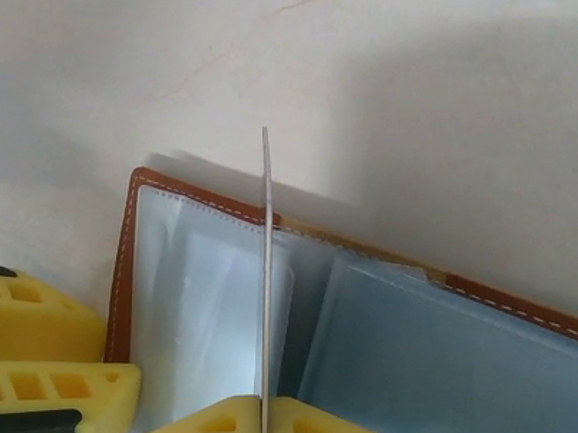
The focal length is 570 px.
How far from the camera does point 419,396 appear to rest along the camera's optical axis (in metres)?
0.121

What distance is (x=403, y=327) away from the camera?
4.83 inches

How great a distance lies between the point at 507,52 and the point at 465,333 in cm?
5.9

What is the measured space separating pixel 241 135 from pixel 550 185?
0.261ft

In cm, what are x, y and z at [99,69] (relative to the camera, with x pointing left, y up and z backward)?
(6.5, 5.0, -19.0)

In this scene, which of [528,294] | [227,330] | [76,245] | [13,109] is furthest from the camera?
[13,109]

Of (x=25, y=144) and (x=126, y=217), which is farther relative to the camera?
(x=25, y=144)

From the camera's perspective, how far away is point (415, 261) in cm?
13.0

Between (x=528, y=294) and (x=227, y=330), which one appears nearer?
(x=528, y=294)

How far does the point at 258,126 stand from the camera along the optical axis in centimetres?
15.4

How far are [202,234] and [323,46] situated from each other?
0.059m

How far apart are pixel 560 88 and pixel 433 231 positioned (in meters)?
0.038

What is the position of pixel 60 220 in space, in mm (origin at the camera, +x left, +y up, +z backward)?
(83, -1, -201)

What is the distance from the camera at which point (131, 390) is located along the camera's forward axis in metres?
0.160

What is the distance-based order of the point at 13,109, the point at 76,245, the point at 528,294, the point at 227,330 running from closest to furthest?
the point at 528,294
the point at 227,330
the point at 76,245
the point at 13,109

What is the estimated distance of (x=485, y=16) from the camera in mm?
123

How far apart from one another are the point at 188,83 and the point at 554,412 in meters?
0.126

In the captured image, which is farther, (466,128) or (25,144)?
(25,144)

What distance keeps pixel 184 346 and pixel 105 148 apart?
7.4cm

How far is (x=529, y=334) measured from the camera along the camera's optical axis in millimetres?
110

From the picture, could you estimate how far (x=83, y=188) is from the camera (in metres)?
0.194

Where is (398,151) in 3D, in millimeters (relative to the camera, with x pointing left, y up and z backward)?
(-25, 15, -133)

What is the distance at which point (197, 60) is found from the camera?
0.167 m
